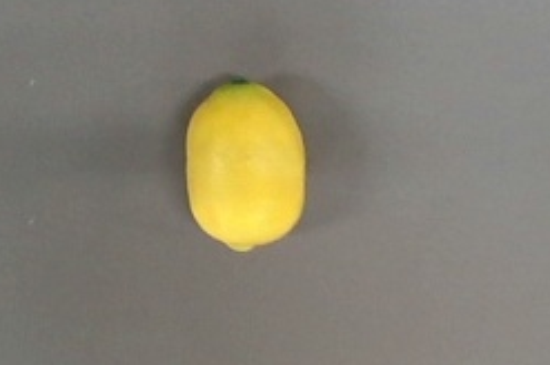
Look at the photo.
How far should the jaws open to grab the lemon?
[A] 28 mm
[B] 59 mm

[B] 59 mm

